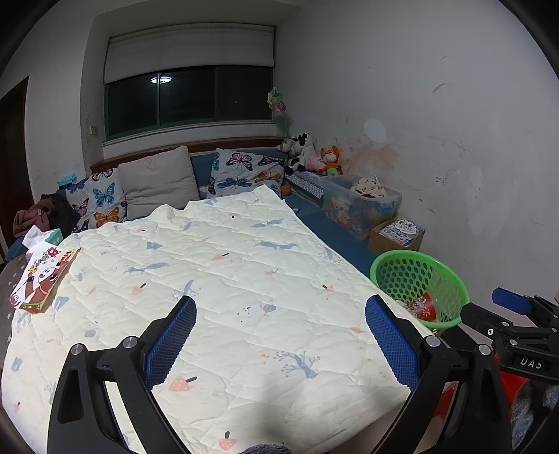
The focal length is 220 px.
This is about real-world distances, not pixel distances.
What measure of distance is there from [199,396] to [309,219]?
1.214 m

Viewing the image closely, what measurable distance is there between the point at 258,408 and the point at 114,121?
2862 mm

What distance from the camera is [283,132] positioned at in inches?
88.42

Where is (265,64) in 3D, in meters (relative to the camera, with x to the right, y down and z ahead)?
(-0.156, -2.117, 1.984)

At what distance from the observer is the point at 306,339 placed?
26.8 centimetres

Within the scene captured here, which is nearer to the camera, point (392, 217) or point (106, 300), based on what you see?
point (106, 300)

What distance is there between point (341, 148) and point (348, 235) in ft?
2.420

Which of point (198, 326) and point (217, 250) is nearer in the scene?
point (198, 326)

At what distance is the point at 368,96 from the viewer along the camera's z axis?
1.092m

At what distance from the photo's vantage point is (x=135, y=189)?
135.1cm

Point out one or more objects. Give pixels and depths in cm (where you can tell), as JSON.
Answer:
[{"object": "basket", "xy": [450, 279], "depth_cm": 42.7}, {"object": "tissue pack", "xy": [52, 238]}, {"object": "flat printed package", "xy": [44, 279]}, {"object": "cup", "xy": [424, 305], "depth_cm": 41.4}, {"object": "white quilt", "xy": [216, 265], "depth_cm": 40.7}]

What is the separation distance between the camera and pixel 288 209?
631mm

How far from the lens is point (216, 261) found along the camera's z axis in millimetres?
419

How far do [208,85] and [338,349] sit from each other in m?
2.738

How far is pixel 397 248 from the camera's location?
0.891 meters

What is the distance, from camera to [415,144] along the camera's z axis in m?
0.907

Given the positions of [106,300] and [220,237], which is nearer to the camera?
[106,300]

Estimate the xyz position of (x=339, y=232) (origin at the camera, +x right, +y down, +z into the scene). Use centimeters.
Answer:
(34.1, -3.3, 118.2)
